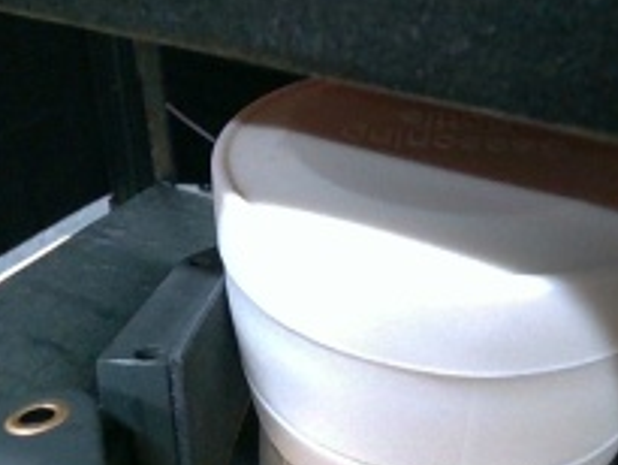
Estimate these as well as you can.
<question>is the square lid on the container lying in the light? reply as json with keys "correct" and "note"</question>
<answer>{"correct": false, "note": "the lid is round, not square, and it's only partly in the light"}</answer>
<question>The spot at (x=450, y=333) and point (x=31, y=339): which one is nearer to the camera?</question>
<answer>The spot at (x=450, y=333) is closer.</answer>
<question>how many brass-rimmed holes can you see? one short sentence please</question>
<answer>there's one brass-rimmed hole.</answer>
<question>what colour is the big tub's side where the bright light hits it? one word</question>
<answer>white</answer>
